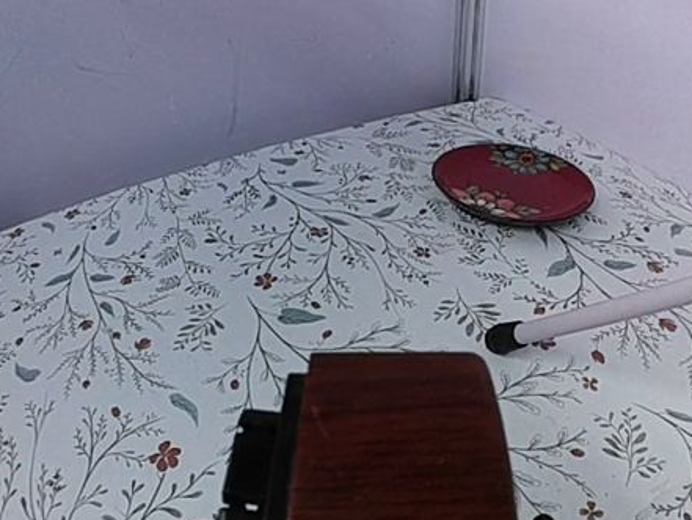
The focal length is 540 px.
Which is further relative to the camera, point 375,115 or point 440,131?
point 375,115

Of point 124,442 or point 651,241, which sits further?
point 651,241

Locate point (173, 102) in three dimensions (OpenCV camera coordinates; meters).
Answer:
(-0.203, -0.184, 0.588)

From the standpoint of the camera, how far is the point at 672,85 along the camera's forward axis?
0.487 meters

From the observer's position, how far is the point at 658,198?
494 millimetres

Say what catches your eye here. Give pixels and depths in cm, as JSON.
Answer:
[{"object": "metronome", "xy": [400, 497], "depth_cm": 5.2}]

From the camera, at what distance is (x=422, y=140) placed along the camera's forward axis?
23.94 inches

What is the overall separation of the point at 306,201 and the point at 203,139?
21.4 cm

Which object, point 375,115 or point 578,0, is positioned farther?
point 375,115

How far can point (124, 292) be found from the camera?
0.395m

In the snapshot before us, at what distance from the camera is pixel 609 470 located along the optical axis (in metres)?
0.254

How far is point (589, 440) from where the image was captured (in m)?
0.273

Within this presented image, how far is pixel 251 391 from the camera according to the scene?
1.034 feet

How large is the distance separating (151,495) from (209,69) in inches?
19.16

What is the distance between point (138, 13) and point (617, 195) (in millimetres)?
545

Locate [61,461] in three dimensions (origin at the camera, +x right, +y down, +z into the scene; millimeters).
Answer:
(-168, 117, 270)

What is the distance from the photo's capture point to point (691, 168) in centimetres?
49.9

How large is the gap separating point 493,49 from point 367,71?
188 mm
